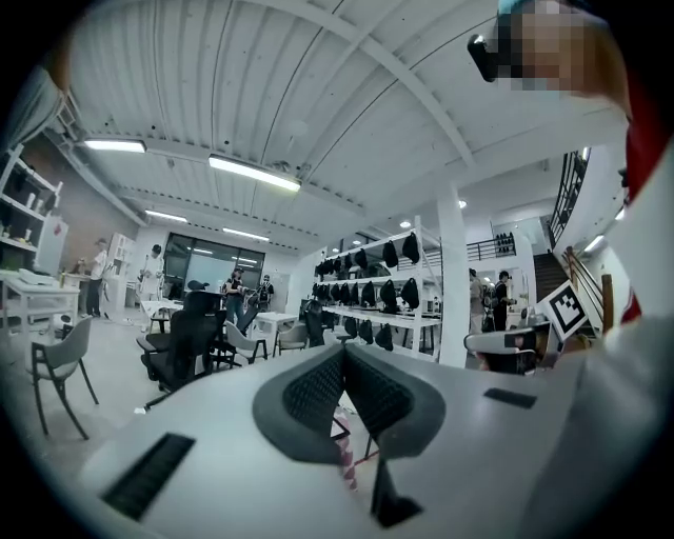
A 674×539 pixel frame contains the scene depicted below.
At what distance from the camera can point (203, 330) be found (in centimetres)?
92.9

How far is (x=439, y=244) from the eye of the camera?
5.514ft

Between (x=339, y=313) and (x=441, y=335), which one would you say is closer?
(x=441, y=335)

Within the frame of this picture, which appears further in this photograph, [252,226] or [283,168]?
[252,226]

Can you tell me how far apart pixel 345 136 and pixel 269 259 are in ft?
13.693

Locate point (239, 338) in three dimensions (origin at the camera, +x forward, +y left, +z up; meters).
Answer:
(1.463, 1.076, -0.774)

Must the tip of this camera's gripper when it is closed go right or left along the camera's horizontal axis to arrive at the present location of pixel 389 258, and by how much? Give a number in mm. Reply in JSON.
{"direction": "right", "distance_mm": 487}

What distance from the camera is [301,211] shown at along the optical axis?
10.472 ft

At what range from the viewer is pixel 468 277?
4.462 feet

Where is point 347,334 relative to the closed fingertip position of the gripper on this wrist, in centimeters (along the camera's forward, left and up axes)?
(183.6, -8.7, -81.4)

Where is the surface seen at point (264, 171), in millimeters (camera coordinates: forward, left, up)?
(1632, 893, 1148)

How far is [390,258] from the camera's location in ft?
5.063

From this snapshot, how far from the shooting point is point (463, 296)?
4.413 ft

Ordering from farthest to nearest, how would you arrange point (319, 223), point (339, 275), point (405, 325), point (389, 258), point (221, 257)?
point (221, 257) → point (319, 223) → point (339, 275) → point (389, 258) → point (405, 325)

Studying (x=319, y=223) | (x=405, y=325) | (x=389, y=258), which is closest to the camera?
(x=405, y=325)

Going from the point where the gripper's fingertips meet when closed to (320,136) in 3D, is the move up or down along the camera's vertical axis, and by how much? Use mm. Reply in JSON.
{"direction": "up", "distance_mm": 1533}

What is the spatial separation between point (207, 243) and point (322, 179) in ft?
13.674

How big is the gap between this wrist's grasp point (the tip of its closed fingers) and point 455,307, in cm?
174.2

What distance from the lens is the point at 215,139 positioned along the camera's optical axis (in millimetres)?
1381

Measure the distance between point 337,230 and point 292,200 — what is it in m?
1.396

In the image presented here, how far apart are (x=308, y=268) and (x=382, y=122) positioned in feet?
15.226

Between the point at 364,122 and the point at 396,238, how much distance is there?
4.158ft

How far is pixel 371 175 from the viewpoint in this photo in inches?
81.10

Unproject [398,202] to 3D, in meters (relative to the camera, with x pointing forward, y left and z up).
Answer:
(2.343, -0.937, 1.023)

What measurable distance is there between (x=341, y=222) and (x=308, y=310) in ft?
7.605

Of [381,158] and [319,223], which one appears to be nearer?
[381,158]

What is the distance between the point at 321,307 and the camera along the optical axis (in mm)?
1854
